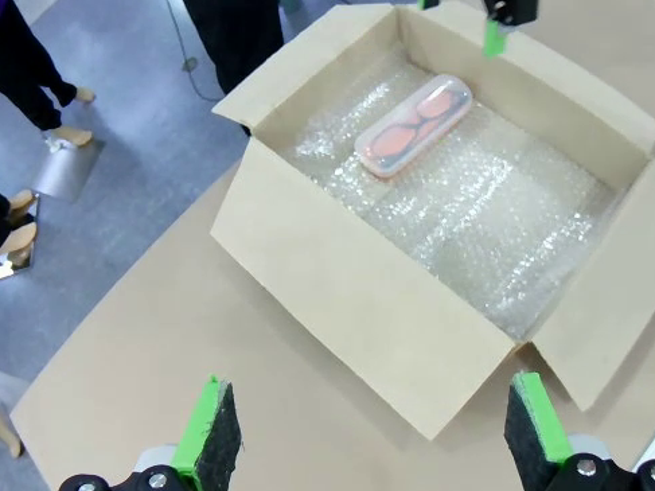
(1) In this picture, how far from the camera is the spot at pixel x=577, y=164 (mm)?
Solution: Roughly 525 millimeters
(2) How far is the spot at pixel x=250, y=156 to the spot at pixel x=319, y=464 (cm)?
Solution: Roughly 33.4 centimeters
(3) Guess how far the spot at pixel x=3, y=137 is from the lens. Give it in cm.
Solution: Roughly 214.2 centimeters
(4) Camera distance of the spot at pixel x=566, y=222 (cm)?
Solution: Roughly 50.3 centimeters
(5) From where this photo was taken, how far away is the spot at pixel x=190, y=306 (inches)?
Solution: Roughly 22.0 inches
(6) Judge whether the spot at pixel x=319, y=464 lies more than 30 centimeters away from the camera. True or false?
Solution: True
